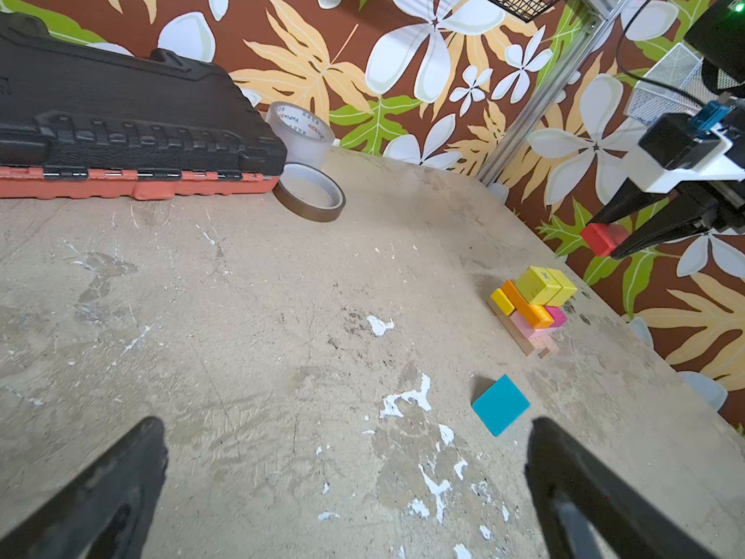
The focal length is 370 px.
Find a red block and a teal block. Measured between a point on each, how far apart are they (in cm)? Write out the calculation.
Red block: at (605, 237), depth: about 35.5 cm
Teal block: at (502, 403), depth: about 31.8 cm
Gap across the image: about 17.7 cm
Depth gap = 35.5 - 31.8 = 3.7 cm
Total distance = sqrt(gap across the image^2 + depth gap^2) = sqrt(17.7^2 + 3.7^2) = 18.1 cm
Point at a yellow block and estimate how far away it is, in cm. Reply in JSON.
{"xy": [568, 289], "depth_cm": 41.9}
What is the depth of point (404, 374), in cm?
31.2
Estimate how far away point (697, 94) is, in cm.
62.6
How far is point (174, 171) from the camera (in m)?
0.311
